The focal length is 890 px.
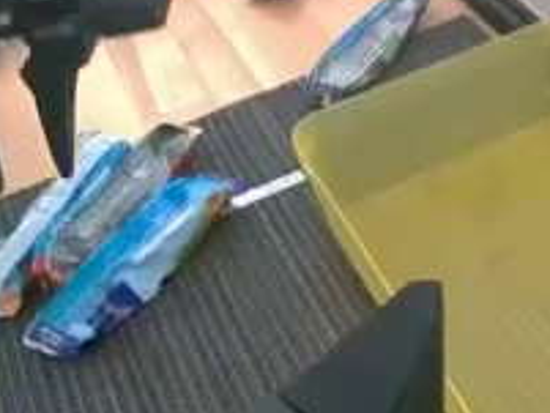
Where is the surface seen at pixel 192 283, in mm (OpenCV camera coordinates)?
(-41, 41, 502)

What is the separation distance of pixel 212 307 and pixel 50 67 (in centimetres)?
14.5

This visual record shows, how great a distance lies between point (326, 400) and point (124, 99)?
575 mm

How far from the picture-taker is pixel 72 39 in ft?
1.45

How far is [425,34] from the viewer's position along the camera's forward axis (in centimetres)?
60.8

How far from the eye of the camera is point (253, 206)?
1.748ft

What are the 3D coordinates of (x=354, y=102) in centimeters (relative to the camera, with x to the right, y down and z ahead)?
(4.4, -5.6, 47.6)

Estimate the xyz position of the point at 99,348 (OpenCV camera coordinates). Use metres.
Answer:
(-0.086, 0.073, 0.487)

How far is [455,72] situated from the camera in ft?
1.60

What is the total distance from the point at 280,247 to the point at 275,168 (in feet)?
0.21

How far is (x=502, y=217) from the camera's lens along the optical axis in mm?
480

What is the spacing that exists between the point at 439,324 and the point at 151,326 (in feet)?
1.32

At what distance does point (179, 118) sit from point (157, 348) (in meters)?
0.18

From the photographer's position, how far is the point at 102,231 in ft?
1.71

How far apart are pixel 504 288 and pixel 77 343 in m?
0.22

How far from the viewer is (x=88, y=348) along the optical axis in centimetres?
48.8

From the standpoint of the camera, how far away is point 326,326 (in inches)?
18.15

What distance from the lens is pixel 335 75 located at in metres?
0.58
